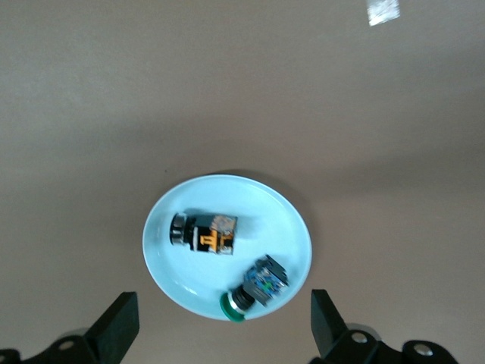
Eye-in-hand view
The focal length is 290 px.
Which side of the fingers is the plate at x=190, y=277 on, and how far over (centimetres)? Round it. Return JSON. Count right as positive. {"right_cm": -5}
How should I move, left or right, to get my gripper in line with the green-capped switch at x=257, y=287? Return JSON. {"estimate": "right"}
My fingers need to get to the orange switch at x=204, y=232. Left or right, up or down, forward or back, by how much each (centimetres)? Round it. Return JSON. Count right and up and forward as positive. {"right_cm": -3, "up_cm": 0, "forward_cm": 13}
